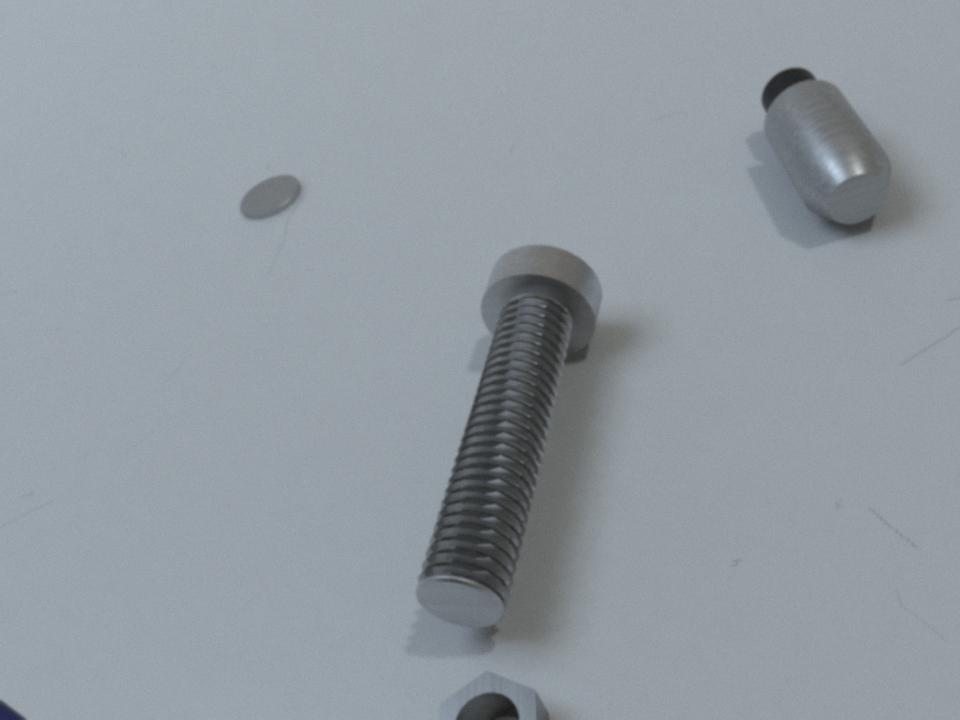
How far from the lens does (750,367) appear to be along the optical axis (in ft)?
0.661

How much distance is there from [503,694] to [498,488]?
35 mm

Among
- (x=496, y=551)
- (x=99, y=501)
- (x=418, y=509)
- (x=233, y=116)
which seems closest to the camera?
(x=496, y=551)

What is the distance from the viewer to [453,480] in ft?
0.600

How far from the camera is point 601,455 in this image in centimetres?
19.8

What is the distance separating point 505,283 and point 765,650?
0.088 meters

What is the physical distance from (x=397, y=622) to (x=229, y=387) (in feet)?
0.299

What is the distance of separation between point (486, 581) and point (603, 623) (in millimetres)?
22

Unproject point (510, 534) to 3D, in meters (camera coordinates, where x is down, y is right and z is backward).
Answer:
(0.030, 0.005, -0.174)

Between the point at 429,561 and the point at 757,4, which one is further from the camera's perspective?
the point at 757,4

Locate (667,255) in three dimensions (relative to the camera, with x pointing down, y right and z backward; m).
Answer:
(-0.024, 0.044, -0.233)

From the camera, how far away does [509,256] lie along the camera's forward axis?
0.212m

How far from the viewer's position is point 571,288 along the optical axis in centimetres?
20.5

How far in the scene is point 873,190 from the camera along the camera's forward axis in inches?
8.29

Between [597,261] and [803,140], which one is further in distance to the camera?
[597,261]

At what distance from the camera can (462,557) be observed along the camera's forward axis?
0.547ft

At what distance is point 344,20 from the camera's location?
393 mm

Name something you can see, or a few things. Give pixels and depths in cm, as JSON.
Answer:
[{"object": "bolt", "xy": [506, 430], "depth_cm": 18.5}, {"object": "plug", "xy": [825, 147], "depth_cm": 21.2}]
